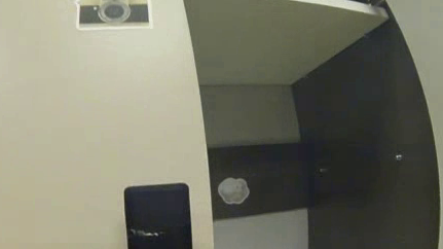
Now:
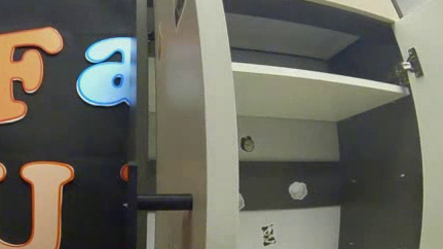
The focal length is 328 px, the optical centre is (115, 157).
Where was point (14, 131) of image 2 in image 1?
out of view
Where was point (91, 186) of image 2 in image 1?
out of view
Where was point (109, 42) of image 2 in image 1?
out of view
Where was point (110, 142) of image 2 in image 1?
out of view
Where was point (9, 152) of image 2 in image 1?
out of view
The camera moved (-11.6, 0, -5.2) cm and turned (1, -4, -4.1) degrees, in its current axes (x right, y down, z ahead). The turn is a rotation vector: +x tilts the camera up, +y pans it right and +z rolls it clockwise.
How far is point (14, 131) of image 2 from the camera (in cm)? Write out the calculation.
In image 1: out of view, so can't triangulate
Depth by eye ≈ 38.2 cm
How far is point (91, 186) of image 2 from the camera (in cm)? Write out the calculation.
In image 1: out of view, so can't triangulate
Depth by eye ≈ 37.4 cm
